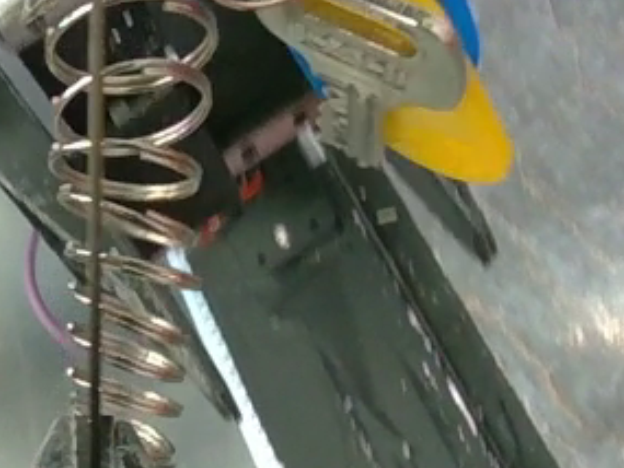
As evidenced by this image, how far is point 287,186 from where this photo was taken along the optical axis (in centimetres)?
63.0

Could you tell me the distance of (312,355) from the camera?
591mm

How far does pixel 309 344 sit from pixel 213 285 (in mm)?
83

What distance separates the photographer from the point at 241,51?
292 mm

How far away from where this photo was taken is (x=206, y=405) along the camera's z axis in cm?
61.0

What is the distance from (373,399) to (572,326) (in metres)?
0.114

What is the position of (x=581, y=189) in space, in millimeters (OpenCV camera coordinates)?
(142, -23, 564)

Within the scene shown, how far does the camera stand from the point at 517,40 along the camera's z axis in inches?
23.91

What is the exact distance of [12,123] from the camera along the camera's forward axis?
249 mm

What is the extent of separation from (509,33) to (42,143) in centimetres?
41.3

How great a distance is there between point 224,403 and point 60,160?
369 mm

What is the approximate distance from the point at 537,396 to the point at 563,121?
0.157 meters

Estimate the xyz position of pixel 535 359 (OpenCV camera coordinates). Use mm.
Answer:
(117, 70, 543)

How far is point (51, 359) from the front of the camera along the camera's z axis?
0.672 metres

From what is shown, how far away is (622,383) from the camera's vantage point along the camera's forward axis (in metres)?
0.522

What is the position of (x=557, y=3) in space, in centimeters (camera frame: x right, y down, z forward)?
(13.6, -13.2, 60.5)

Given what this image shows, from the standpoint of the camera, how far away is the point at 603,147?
0.566 m

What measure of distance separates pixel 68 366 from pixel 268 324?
0.528 ft
